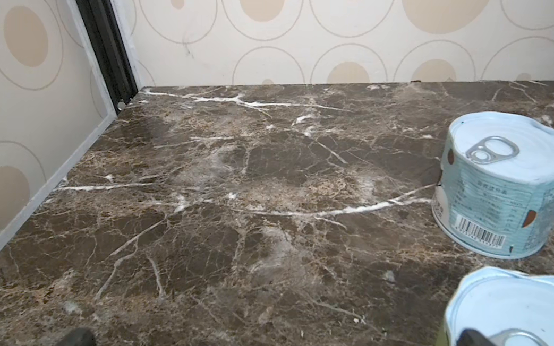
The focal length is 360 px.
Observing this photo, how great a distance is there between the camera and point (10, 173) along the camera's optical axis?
360 millimetres

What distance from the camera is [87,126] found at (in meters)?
0.471

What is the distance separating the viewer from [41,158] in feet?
1.307

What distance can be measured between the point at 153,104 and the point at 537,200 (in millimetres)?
397

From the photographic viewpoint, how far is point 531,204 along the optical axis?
0.214 metres

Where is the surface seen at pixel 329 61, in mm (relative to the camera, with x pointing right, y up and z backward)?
(70, 143, -476)

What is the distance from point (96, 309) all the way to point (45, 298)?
1.60 inches

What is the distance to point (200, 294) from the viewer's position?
24.0cm

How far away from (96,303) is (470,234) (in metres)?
0.253

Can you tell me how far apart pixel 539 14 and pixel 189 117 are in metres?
0.433

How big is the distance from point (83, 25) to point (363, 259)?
17.16 inches

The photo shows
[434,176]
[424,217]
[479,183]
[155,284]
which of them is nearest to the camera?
[479,183]

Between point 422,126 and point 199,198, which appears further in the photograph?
point 422,126

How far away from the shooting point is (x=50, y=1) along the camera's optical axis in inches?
15.77

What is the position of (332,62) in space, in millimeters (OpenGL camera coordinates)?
(75, 141, -477)

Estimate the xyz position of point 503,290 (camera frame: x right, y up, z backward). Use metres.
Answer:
(0.097, -0.047, -0.158)

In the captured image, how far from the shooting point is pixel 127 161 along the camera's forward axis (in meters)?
0.359

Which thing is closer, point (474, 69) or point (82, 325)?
point (82, 325)

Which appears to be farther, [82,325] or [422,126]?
[422,126]

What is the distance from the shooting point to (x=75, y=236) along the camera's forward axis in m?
0.286

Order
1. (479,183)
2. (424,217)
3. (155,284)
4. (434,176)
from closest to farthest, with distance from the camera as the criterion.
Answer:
(479,183) < (155,284) < (424,217) < (434,176)

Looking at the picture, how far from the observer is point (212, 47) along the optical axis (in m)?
0.484

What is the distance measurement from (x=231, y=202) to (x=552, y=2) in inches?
17.03
